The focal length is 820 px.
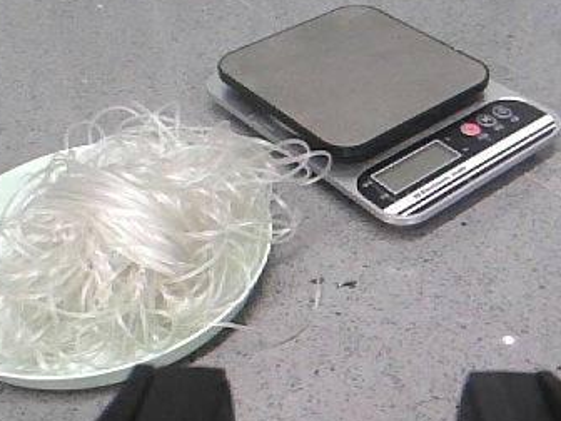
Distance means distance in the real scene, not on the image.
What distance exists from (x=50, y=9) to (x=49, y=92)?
0.140m

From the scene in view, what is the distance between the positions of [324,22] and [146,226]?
0.871ft

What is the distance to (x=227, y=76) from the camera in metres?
0.536

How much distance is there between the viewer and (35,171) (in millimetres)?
505

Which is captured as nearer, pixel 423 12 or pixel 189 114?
pixel 189 114

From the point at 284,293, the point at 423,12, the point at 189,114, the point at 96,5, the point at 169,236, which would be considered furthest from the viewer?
the point at 96,5

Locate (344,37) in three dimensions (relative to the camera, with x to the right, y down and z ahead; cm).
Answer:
(4.5, -11.9, 56.7)

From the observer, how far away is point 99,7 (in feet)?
2.341

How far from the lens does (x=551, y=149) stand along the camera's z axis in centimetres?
51.0

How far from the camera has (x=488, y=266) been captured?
433 mm

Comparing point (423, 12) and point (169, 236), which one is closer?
point (169, 236)

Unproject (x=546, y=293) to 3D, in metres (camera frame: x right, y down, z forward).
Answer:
(0.138, 0.043, 0.414)

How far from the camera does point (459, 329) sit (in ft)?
1.315

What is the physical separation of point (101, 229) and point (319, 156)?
0.152 m

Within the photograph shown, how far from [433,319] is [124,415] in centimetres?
32.3

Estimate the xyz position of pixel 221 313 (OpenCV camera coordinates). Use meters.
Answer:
(-0.028, 0.050, 0.398)

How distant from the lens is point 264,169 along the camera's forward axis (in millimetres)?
439

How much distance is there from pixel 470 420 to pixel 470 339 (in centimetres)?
30.1

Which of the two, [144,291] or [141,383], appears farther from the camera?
[144,291]

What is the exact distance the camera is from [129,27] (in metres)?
0.682

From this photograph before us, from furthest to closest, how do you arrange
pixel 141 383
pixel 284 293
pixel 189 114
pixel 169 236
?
pixel 189 114 → pixel 284 293 → pixel 169 236 → pixel 141 383

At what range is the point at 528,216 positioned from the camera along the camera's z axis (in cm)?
46.2

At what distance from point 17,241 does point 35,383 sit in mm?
65
